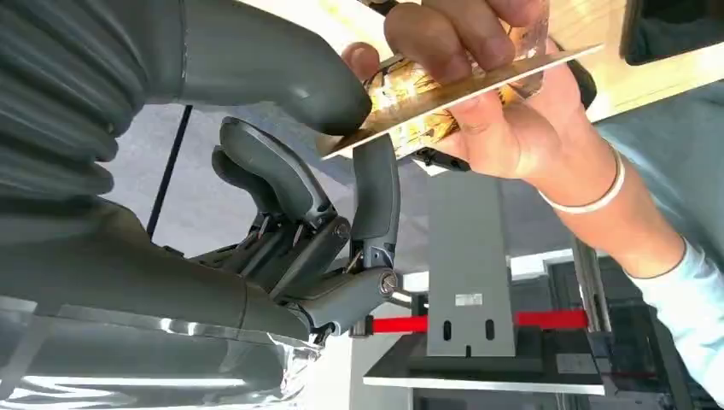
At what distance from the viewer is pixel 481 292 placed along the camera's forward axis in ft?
2.83

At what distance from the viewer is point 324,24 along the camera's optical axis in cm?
33.2

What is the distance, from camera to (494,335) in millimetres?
808

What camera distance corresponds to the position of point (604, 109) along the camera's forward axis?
41.3 centimetres

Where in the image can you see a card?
(428, 106)

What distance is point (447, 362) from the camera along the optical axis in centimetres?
81.6

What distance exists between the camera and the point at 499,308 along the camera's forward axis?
32.66 inches

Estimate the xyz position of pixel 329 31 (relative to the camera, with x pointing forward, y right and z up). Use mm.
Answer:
(339, -30, 163)

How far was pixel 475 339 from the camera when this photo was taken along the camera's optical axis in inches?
32.25

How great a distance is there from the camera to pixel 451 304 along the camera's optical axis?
0.88 meters
